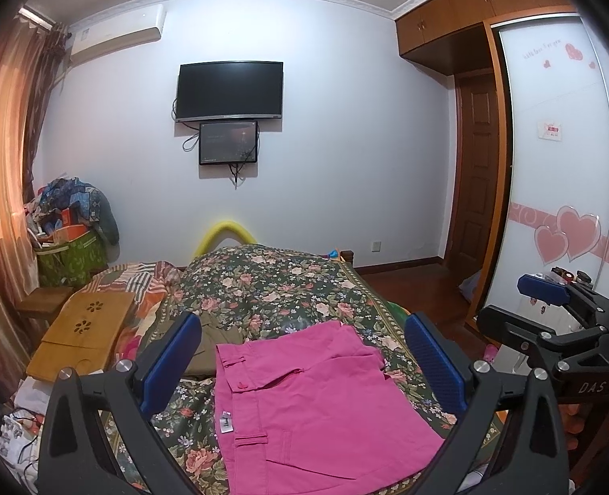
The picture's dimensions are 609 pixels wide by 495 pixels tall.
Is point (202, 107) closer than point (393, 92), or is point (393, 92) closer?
point (202, 107)

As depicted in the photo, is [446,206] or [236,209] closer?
[236,209]

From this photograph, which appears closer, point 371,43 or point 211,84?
point 211,84

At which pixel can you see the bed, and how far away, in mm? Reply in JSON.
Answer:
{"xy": [286, 290], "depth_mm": 766}

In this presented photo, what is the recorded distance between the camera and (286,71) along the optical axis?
1.431 meters

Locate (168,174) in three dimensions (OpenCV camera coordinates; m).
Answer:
(-0.931, -0.502, 1.453)

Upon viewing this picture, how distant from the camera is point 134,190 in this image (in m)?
1.402

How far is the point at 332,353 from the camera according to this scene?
1.427 ft

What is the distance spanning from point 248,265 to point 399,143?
1.683 m

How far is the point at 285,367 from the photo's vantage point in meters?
0.425

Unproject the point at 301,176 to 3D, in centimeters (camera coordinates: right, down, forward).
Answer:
(-2.3, -51.2, 172.7)

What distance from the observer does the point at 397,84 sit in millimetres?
1668

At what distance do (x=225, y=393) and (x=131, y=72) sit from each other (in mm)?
2017

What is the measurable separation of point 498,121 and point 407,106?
84.2 cm

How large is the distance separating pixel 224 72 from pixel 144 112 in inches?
24.80

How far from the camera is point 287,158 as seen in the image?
165.6cm

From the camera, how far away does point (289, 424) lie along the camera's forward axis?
11.25 inches

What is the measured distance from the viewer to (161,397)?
0.220ft
